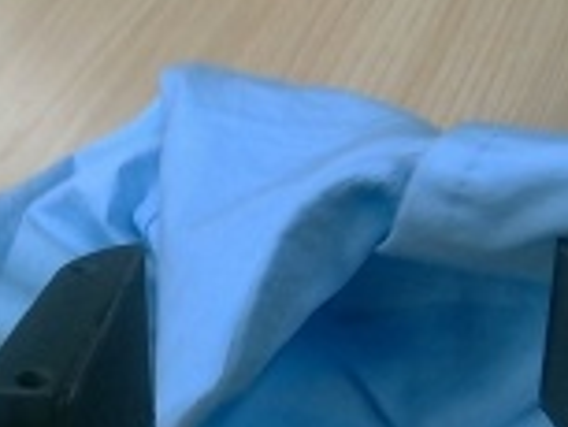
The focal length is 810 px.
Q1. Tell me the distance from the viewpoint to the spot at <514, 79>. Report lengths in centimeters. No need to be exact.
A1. about 26 centimeters

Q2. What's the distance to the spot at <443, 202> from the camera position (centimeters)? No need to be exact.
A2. about 10 centimeters

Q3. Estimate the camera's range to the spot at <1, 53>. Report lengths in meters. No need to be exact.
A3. about 0.36 meters

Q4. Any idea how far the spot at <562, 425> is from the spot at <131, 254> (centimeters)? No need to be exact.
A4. about 6 centimeters

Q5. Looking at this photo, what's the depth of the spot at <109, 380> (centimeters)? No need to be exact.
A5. about 8 centimeters

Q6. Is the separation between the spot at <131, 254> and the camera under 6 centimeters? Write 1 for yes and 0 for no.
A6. 0

